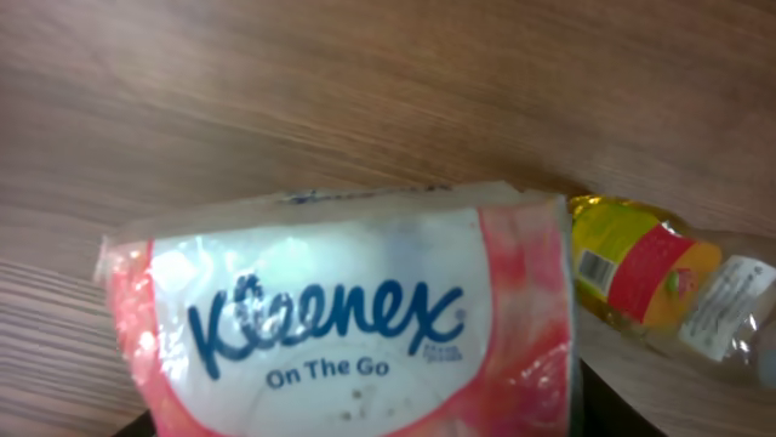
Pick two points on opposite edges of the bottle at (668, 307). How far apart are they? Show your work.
Real size: about 5.8 cm
Endpoints: (656, 351), (691, 227)
Size in the image = sqrt((691 - 656)^2 + (351 - 227)^2) = 129 px
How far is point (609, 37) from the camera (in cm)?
23.7
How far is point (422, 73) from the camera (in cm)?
23.6
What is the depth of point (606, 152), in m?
0.252
